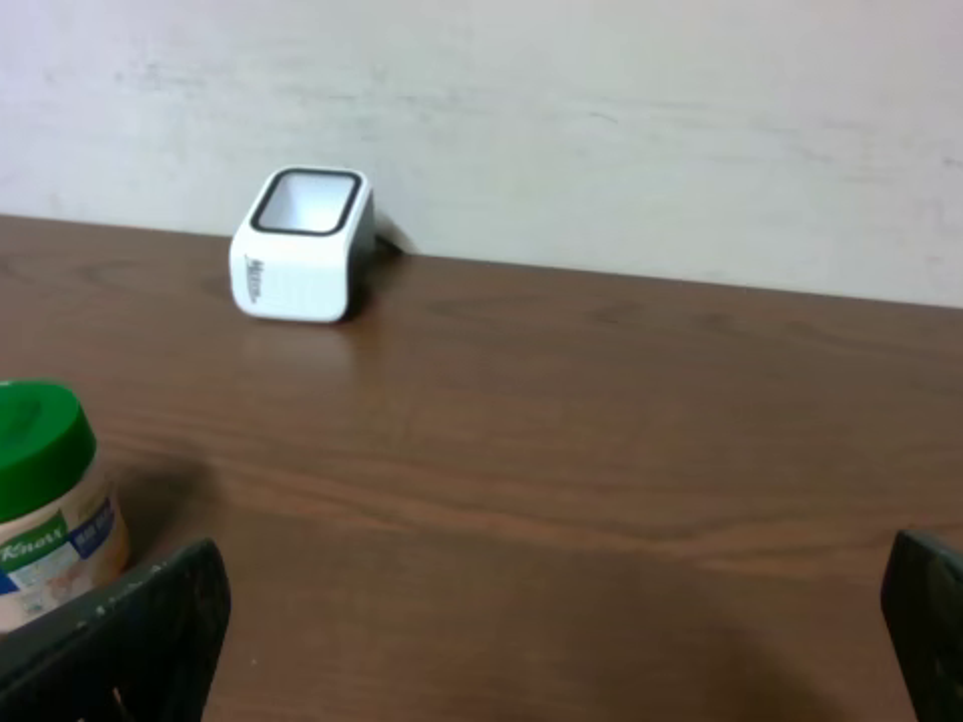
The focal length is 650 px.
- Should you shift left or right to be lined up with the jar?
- left
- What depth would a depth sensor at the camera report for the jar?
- 234 millimeters
